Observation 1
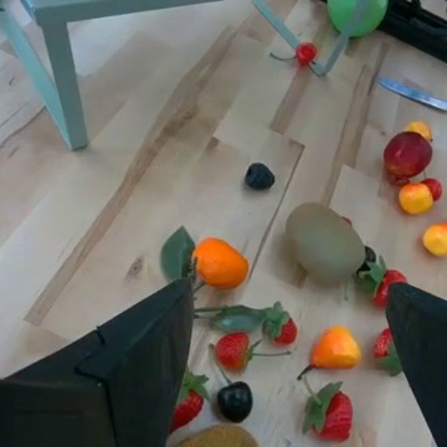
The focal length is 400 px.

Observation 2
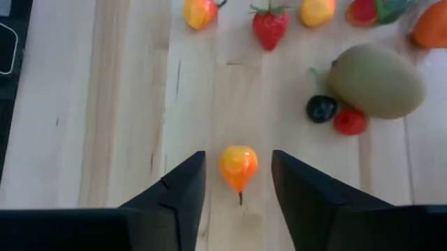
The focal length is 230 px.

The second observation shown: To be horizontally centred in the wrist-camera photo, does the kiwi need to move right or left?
Left

